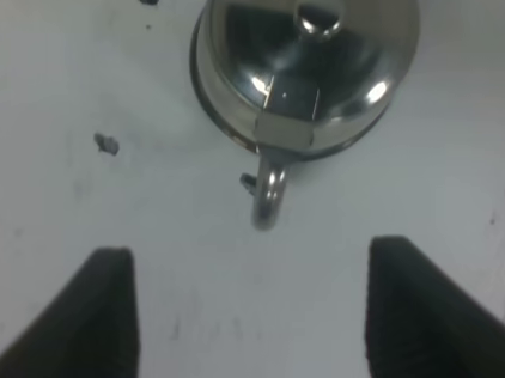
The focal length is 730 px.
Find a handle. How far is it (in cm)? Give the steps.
Position in the image: (271, 180)
Edge pixels: (255, 188), (284, 192)
Size in pixels = √((284 - 255)² + (192 - 188)²) = 29 px
Real size ≈ 1.0 cm
Depth = focal length · real size / size in pixels = 730 · 1.0 / 29 = 25.2 cm
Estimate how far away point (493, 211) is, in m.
0.330
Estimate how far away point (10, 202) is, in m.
0.334
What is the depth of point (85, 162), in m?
0.336
